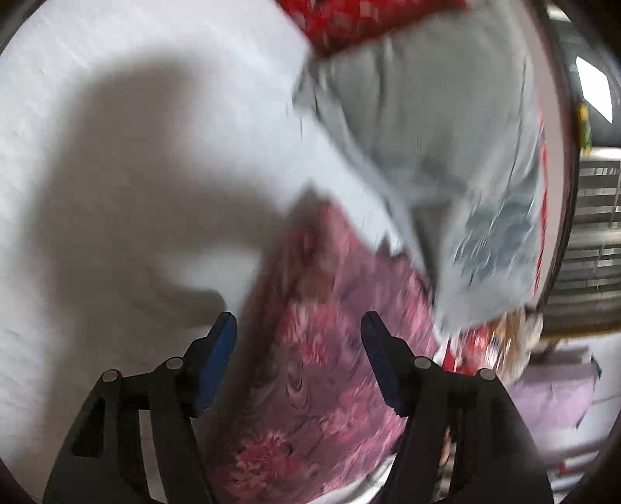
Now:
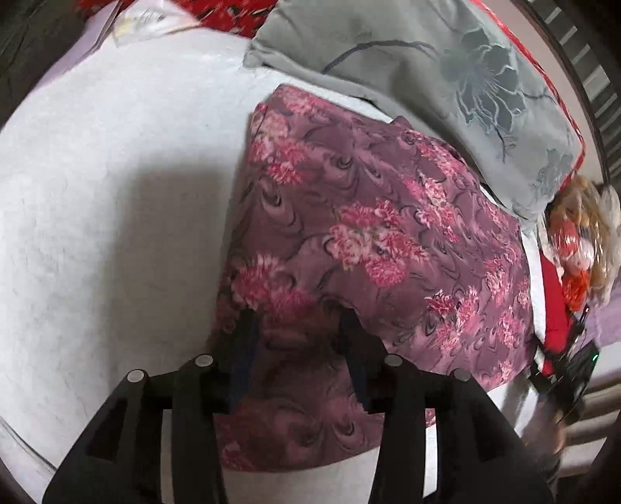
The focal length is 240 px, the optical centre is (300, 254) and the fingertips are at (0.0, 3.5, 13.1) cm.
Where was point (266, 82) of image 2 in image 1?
[308, 152]
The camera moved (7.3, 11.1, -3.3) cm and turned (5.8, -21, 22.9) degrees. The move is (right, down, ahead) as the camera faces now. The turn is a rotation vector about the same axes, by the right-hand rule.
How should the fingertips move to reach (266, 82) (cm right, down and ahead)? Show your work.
Match in image 1: (308, 152)
Lens distortion: large, but it has little effect on this depth
Without the rotation = (308, 152) rotated by (-5.8, 21, -22.9) degrees = (359, 162)
Disparity in x = 359 - 266 = 93 px
Pixels from centre = 359 - 300 = 59 px
Depth = (focal length · move right - pixels from centre · move ahead) / disparity = (240 · 7.3 - 59 · (-3.3)) / 93 = (1752 - (-194.7)) / 93 = 1946.7 / 93 = 20.9 cm
Right of the camera ≈ -3.6 cm
Down from the camera ≈ -18.7 cm
From the fingertips = (right, down, depth) - fingertips = (-3.6, -18.7, 20.9) - (0.0, 3.5, 13.1) = (-3.6, -22.2, 7.8) cm
If I closed now, would that point be between the fingertips? no
